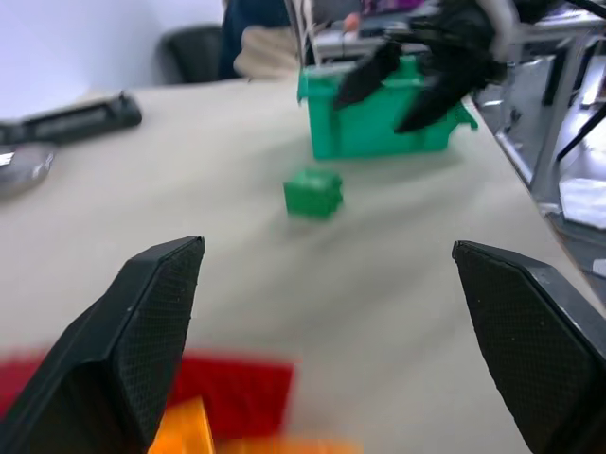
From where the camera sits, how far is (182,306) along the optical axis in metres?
0.085

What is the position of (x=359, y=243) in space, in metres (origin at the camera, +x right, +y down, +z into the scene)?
(0.042, 0.011, 0.278)

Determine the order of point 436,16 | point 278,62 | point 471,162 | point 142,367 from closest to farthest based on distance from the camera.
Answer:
point 142,367 < point 436,16 < point 471,162 < point 278,62

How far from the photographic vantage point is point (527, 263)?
7.7 centimetres

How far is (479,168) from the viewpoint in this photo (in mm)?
359

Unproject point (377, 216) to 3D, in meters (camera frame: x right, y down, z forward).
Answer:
(0.061, -0.010, 0.308)

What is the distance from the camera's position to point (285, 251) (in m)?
0.281

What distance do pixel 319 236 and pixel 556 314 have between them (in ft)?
0.753

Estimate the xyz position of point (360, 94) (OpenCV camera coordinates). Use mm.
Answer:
(50, -118, 327)

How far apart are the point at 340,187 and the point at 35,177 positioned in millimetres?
377

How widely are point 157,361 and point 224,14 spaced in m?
1.044

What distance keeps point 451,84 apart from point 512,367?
0.249 meters

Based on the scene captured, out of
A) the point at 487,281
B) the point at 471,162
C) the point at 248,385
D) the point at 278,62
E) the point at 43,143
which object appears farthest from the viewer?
the point at 278,62

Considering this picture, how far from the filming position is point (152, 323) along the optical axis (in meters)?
0.068

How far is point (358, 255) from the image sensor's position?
26.5 centimetres

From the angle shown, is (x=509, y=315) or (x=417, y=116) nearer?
(x=509, y=315)

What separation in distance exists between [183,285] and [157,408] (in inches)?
1.04

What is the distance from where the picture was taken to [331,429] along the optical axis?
157 millimetres

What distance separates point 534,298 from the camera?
0.225 ft

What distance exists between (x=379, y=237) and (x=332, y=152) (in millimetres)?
141

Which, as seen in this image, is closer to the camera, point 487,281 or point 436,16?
point 487,281

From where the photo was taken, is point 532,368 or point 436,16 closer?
point 532,368

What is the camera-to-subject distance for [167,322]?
0.075 metres
